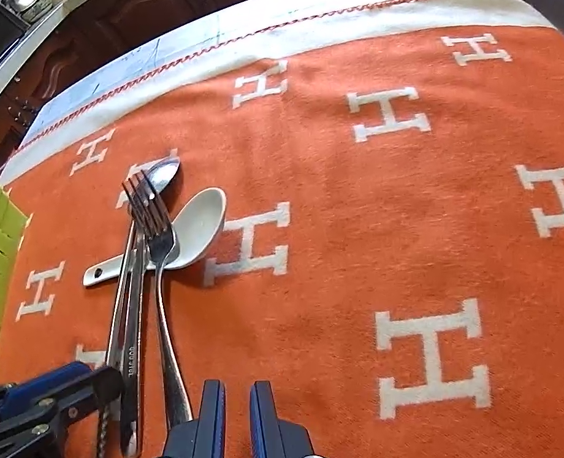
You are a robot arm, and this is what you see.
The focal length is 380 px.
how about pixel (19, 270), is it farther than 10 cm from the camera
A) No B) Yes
B) Yes
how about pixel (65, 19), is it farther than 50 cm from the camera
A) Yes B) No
A) Yes
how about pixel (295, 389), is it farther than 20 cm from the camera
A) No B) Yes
A) No
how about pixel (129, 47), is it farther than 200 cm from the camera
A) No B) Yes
A) No
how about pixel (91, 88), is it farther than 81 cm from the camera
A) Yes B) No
B) No
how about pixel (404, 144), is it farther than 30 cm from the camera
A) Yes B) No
B) No
